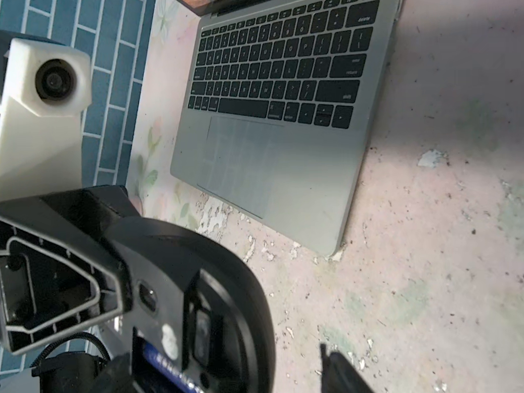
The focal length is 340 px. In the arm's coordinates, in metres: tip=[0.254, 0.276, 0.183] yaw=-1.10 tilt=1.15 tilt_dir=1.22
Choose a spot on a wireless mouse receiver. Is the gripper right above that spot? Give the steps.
Wireless mouse receiver: pixel (202, 332)
Going straight down, the gripper lands at: (221, 367)
Error right in the image ~ -0.004 m
Error up in the image ~ 0.009 m
Image right, in the arm's axes = (cos(yaw), sin(yaw)) = (cos(-1.10), sin(-1.10)) = (0.454, -0.891)
Image up, in the arm's axes = (-sin(yaw), cos(yaw)) = (0.891, 0.454)
Move = error right * image right + error up * image up = -0.004 * (0.454, -0.891) + 0.009 * (0.891, 0.454) = (0.006, 0.008) m
Goal = tip + move = (0.254, 0.276) + (0.006, 0.008) = (0.260, 0.284) m
Distance to move = sqrt(0.006**2 + 0.008**2) = 0.010 m
Lined up (within 0.02 m)? 0.010 < 0.02, so yes
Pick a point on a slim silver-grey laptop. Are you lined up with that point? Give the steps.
Slim silver-grey laptop: pixel (279, 173)
Going straight down, the gripper lands at: (221, 367)
Error right in the image ~ -0.137 m (measured in the arm's xy plane; from this camera angle, the point appears right of the landing spot)
Error up in the image ~ 0.107 m
Image right, in the arm's axes = (cos(yaw), sin(yaw)) = (cos(-1.10), sin(-1.10)) = (0.454, -0.891)
Image up, in the arm's axes = (-sin(yaw), cos(yaw)) = (0.891, 0.454)
Move = error right * image right + error up * image up = -0.137 * (0.454, -0.891) + 0.107 * (0.891, 0.454) = (0.033, 0.171) m
Goal = tip + move = (0.254, 0.276) + (0.033, 0.171) = (0.287, 0.447) m
Distance to move = sqrt(0.033**2 + 0.171**2) = 0.174 m
Lined up (within 0.02 m)? 0.174 >= 0.02, so no
